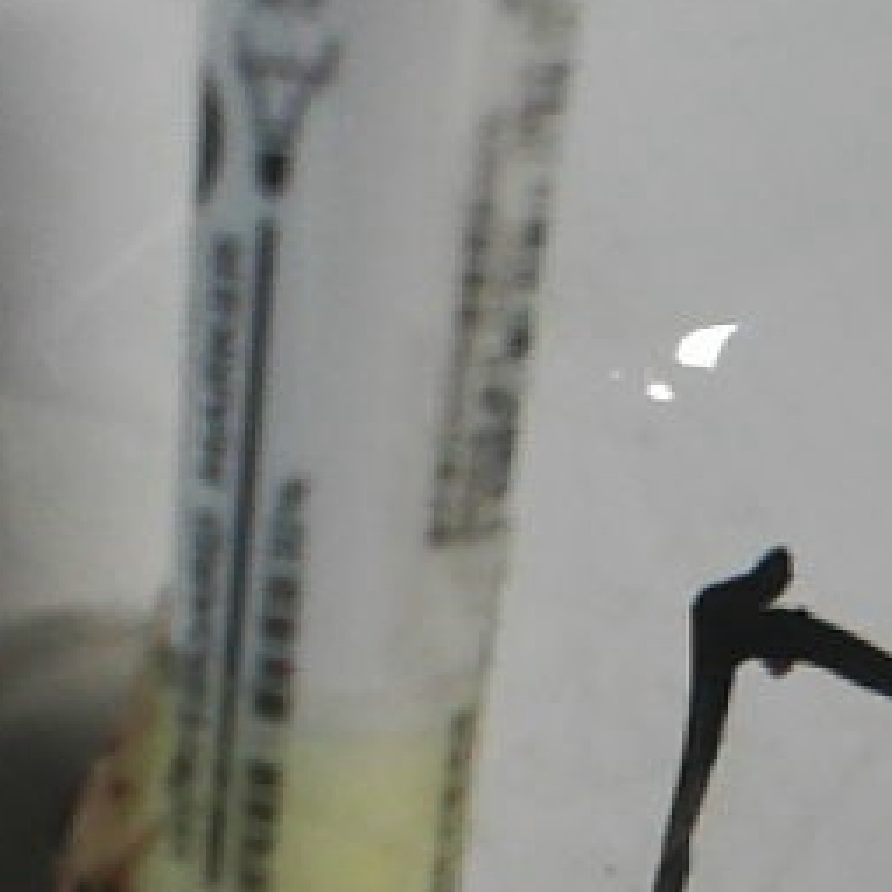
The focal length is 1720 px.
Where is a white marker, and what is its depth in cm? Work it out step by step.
Pixel: (274, 813)
Endpoints: (170, 619), (485, 661)
Size in pixels = √((485 − 170)² + (661 − 619)²) = 318 px
True size ≈ 1.4 cm
Distance from the camera = focal length × true size / size in pixels = 1720 × 1.4 / 318 = 7.6 cm
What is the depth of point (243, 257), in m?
0.069
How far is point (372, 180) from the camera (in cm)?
6.6
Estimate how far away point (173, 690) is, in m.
0.077
